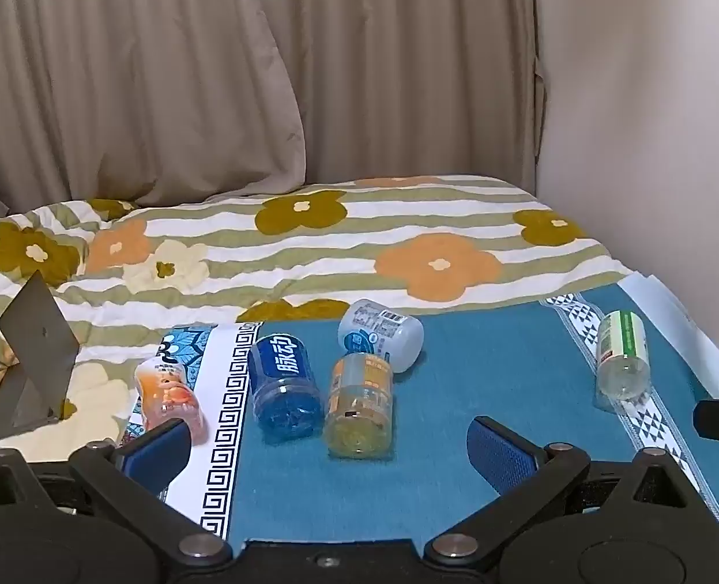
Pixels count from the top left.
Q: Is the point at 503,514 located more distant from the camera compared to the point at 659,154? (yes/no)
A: no
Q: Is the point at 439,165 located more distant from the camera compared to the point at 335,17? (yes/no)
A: yes
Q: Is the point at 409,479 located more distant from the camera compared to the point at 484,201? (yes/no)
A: no
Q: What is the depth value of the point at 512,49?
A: 1.32 m
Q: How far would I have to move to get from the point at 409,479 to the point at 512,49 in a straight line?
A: 1.53 m
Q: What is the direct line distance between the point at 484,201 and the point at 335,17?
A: 0.77 m
